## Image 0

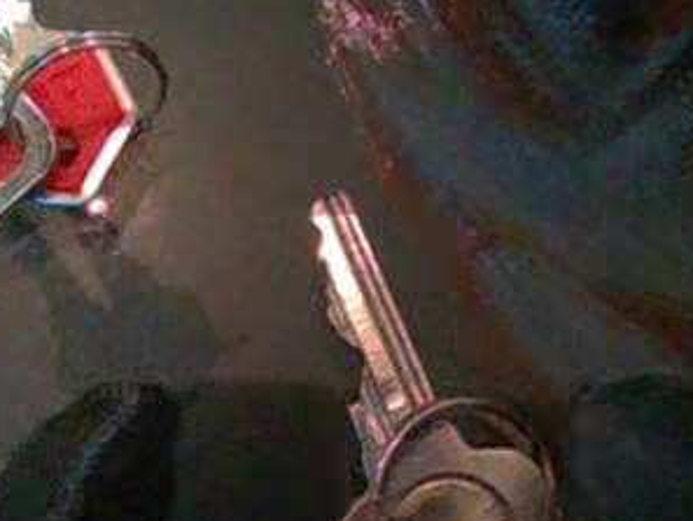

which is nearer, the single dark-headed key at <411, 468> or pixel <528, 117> Pretty sure it's the single dark-headed key at <411, 468>.
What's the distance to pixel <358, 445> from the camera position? Pixel <358, 445> sits about 113 millimetres away.
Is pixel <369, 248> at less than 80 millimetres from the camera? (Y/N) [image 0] N
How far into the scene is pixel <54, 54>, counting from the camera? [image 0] It's 120 millimetres away.
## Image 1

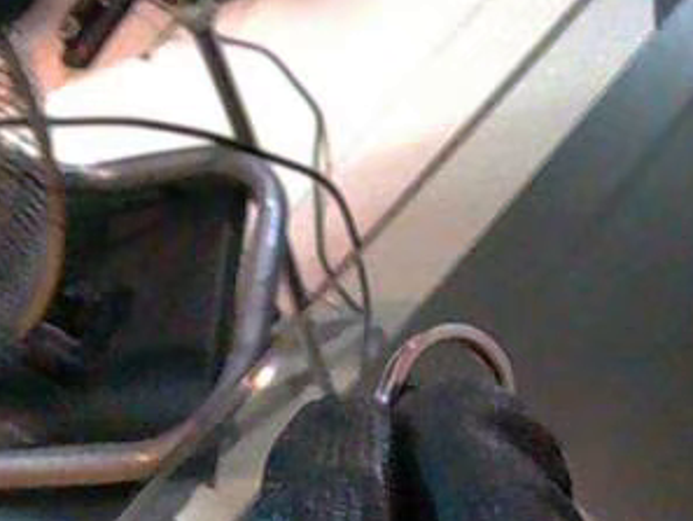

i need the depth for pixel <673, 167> That's 372 millimetres.
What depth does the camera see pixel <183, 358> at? Its depth is about 619 millimetres.
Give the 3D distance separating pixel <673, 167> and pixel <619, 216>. Just about 30 millimetres.
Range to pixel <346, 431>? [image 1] Somewhere near 79 millimetres.
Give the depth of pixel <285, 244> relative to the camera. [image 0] Estimated at 120 millimetres.
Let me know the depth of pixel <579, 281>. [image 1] Pixel <579, 281> sits about 357 millimetres away.
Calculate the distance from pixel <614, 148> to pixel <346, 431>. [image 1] My estimate is 332 millimetres.
